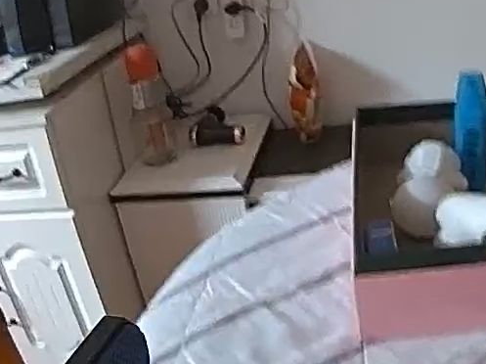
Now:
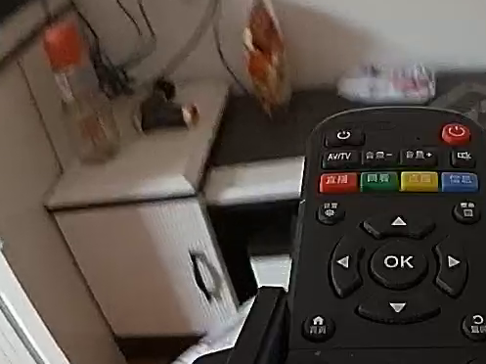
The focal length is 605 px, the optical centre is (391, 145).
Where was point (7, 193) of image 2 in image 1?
[81, 176]
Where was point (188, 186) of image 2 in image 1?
[237, 185]
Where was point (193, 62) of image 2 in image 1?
[239, 97]
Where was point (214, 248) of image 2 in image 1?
hidden
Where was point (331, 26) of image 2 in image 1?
[360, 72]
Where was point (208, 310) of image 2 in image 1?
hidden
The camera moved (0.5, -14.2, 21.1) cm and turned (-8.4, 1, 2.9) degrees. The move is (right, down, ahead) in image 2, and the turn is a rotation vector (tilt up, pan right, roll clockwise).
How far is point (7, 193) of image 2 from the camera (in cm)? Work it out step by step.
Same point in image 1: (81, 176)
Lens distortion: too large to triangulate
Depth ≈ 81.9 cm
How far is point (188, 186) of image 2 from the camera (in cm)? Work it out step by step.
Same point in image 1: (237, 185)
Lens distortion: too large to triangulate
Depth ≈ 93.9 cm
